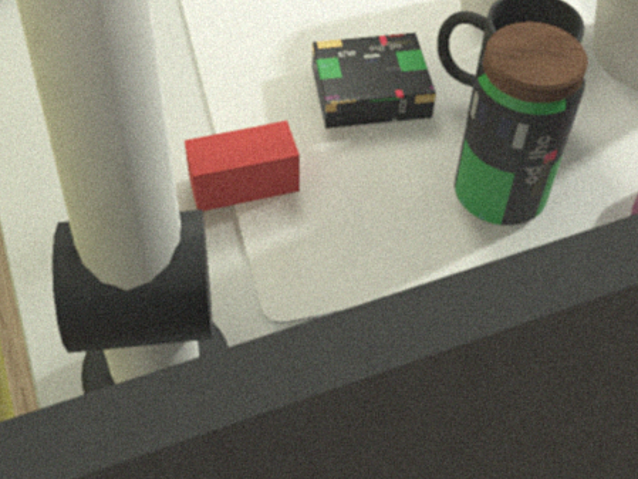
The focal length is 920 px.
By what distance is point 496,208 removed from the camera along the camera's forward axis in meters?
0.645

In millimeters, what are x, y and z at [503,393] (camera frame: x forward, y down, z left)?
(274, 44, -53)

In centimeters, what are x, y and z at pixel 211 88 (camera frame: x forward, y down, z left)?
(74.3, -12.3, 8.8)

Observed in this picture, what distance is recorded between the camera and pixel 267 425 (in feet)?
0.759

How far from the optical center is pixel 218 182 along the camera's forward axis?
64.7 centimetres

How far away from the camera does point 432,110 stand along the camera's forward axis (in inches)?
28.33

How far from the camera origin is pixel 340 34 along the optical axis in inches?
30.91

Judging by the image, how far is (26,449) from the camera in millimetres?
218

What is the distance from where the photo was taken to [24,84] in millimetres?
745

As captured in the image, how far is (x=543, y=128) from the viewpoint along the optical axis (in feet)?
1.900

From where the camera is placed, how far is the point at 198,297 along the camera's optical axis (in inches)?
17.95

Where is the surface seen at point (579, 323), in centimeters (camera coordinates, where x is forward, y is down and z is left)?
(25.6, 2.2, -7.0)
